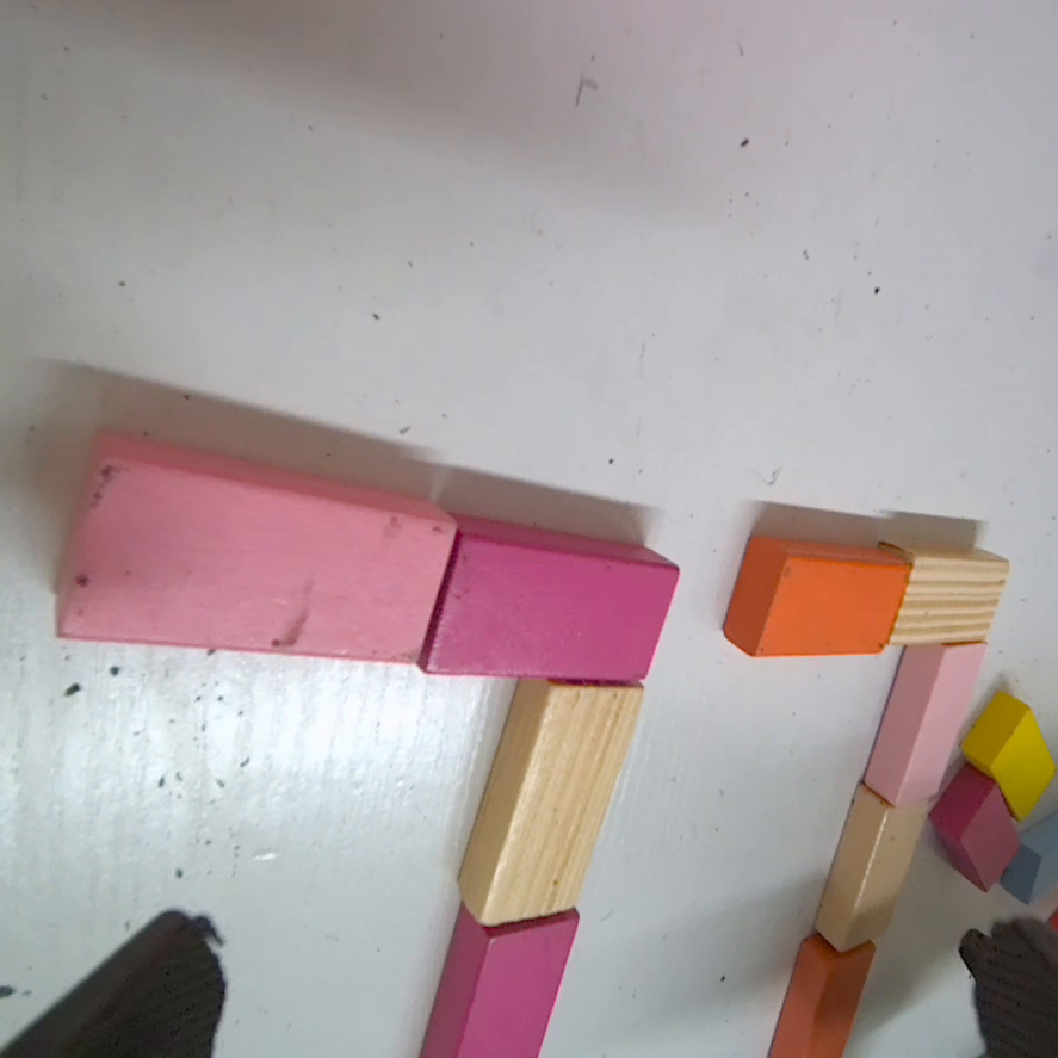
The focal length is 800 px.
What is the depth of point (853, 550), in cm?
24.3
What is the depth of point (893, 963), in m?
0.36
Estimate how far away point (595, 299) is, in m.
0.17
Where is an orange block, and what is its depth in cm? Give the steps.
Pixel: (818, 598)
Edges: (811, 655), (821, 544)
Size in the image = √((821 - 811)² + (655 - 544)²) = 111 px
Real size ≈ 3.2 cm
Depth = focal length · real size / size in the image = 800 · 3.2 / 111 = 23.1 cm
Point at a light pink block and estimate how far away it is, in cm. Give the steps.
Pixel: (938, 672)
Edges: (897, 805), (946, 646)
Size in the image = √((946 - 897)² + (805 - 646)²) = 166 px
Real size ≈ 5.8 cm
Depth = focal length · real size / size in the image = 800 · 5.8 / 166 = 28.0 cm
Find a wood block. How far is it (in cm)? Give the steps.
Pixel: (564, 741)
Edges: (508, 921), (582, 684)
Size in the image = √((582 - 508)² + (921 - 684)²) = 248 px
Real size ≈ 5.9 cm
Depth = focal length · real size / size in the image = 800 · 5.9 / 248 = 19.0 cm
